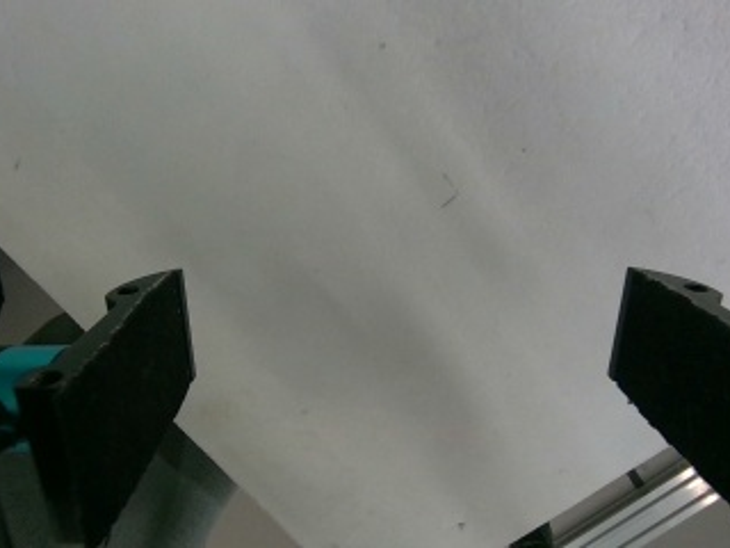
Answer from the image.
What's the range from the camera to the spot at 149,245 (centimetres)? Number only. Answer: 13
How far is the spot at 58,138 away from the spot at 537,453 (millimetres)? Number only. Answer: 161
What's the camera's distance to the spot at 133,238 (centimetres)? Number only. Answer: 13
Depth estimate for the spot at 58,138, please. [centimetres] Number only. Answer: 12
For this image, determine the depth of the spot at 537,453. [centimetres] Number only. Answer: 15
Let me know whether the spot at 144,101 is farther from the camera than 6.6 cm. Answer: yep
